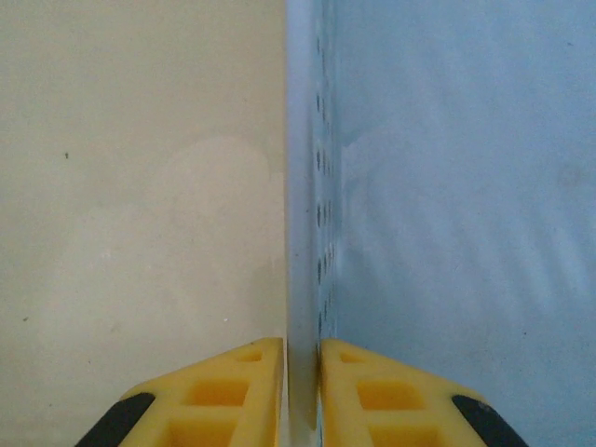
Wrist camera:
How far back from the lens is pixel <211, 238>?
Options: 14 inches | 7 inches | 3 inches | 30 inches
Answer: 7 inches
closer one? the blue basket at <303, 186> / pixel <395, 430>
Options: pixel <395, 430> | the blue basket at <303, 186>
Answer: pixel <395, 430>
With pixel <310, 281> as zero, what's the depth of pixel <384, 275>?
Options: 5 inches | 2 inches | 8 inches | 3 inches
Answer: 3 inches
What depth would a depth sensor at the camera report for pixel <307, 55>?
Options: 7 inches | 3 inches
Answer: 3 inches
